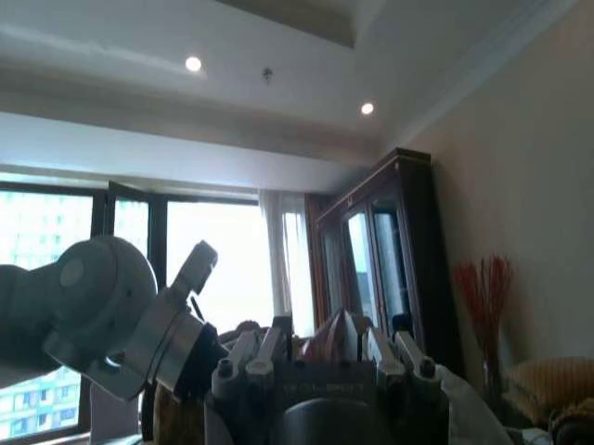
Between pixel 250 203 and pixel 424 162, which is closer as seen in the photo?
pixel 424 162

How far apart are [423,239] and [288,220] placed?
1827mm

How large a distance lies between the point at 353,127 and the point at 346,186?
2.533ft

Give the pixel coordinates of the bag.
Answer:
(329,332)

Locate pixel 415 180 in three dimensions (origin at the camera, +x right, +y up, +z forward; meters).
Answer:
(0.994, 0.308, 2.627)

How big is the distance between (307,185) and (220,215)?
113.1cm

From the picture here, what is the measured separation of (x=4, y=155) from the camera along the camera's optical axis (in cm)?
253.0

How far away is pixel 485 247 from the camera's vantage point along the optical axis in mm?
2291

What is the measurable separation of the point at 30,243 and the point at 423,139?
12.913 ft

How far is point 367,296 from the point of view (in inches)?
117.12

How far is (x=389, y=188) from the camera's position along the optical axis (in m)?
2.676

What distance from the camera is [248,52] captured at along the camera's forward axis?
2.206 meters

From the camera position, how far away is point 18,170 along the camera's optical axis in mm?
2912

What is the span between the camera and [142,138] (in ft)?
8.198

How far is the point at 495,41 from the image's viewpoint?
2.237 metres

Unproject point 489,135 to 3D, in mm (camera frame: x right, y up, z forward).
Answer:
(1433, 522, 2287)

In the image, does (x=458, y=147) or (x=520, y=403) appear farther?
(x=458, y=147)

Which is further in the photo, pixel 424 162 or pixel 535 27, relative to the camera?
pixel 424 162
